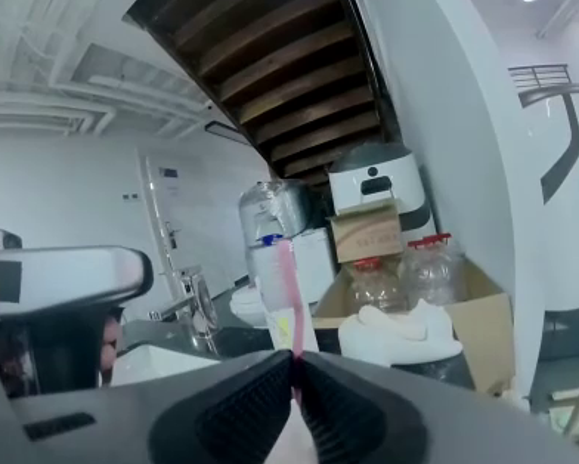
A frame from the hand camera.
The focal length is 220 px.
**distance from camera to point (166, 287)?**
2.34 m

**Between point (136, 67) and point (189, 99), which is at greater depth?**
point (189, 99)

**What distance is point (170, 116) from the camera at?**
2.51 m

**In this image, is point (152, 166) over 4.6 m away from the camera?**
nope

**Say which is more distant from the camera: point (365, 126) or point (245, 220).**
point (365, 126)

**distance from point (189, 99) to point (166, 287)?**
2.09 m

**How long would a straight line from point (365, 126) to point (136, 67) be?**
2.24 m

